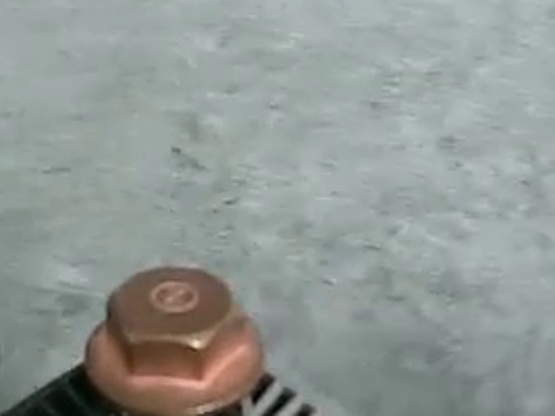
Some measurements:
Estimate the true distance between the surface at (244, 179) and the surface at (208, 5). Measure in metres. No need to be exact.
About 0.09 m.
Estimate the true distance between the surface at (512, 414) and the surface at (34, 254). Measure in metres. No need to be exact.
About 0.14 m.
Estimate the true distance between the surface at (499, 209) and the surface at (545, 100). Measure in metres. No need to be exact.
About 0.05 m.
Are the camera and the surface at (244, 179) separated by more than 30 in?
No
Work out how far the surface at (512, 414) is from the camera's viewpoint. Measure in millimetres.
Around 250 mm.
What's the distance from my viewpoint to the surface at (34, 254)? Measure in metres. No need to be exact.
About 0.27 m.
